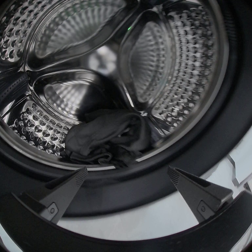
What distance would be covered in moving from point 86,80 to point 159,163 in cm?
27.3

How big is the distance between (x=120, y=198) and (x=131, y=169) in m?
0.048

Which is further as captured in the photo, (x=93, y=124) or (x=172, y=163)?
(x=93, y=124)

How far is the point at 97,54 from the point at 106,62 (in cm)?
3.1

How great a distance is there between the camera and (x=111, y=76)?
226mm

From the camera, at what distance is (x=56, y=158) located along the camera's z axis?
110mm

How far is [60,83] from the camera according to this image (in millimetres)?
200

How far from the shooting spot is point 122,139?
15.2cm

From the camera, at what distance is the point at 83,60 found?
174 millimetres

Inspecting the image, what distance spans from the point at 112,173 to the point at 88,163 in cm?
4.6

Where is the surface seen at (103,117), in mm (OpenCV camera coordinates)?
(-47, -18, 172)

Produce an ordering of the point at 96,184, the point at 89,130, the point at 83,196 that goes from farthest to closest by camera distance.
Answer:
the point at 89,130
the point at 96,184
the point at 83,196

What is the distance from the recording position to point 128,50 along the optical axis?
0.184 meters

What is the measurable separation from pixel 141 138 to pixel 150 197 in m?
0.095

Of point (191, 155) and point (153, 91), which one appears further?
point (153, 91)

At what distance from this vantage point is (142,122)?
0.143 metres

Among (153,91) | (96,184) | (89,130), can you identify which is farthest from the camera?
(153,91)

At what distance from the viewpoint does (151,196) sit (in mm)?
96

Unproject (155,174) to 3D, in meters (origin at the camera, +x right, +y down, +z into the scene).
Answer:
(0.047, 0.077, 0.120)

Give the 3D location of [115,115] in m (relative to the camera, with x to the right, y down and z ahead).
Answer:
(-0.021, -0.020, 0.161)

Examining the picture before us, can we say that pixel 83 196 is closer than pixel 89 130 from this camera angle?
Yes

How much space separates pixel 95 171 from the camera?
12.3 centimetres

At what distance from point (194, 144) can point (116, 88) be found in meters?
0.250
